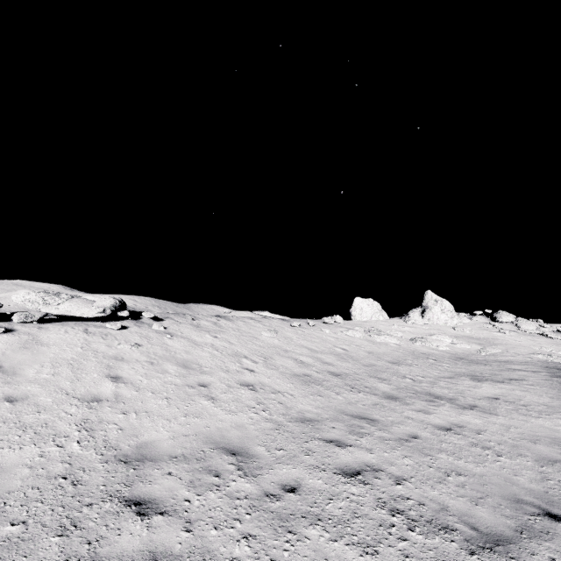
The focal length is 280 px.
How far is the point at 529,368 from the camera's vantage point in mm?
13891

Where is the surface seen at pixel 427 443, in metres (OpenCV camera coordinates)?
(3.66, 4.08, 7.00)

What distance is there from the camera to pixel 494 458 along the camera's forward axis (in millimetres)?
6672

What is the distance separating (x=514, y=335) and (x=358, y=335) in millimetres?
11451

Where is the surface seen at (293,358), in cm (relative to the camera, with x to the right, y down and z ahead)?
(55, 341, 1219)

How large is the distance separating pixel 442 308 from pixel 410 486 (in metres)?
19.5

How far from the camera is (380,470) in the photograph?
223 inches

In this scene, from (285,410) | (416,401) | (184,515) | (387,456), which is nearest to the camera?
(184,515)

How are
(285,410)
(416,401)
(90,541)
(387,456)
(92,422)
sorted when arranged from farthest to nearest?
(416,401)
(285,410)
(387,456)
(92,422)
(90,541)

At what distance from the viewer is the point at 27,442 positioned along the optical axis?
4.91 metres

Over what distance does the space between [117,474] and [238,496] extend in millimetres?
2032

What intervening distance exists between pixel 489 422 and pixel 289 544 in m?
7.93

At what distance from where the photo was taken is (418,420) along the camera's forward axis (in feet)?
27.4

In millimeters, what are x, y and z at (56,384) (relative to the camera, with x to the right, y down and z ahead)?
(-5290, 2453, 6625)

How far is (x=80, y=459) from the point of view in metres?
4.80

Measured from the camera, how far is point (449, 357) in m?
15.5

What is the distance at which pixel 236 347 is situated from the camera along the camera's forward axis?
11.9 meters

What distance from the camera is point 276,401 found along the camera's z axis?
8.23 metres

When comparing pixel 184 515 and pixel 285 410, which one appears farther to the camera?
pixel 285 410

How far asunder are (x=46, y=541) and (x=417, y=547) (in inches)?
190

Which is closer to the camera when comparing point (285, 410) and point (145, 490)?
point (145, 490)

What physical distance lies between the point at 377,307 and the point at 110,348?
77.3 ft

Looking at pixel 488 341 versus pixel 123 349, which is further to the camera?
pixel 488 341
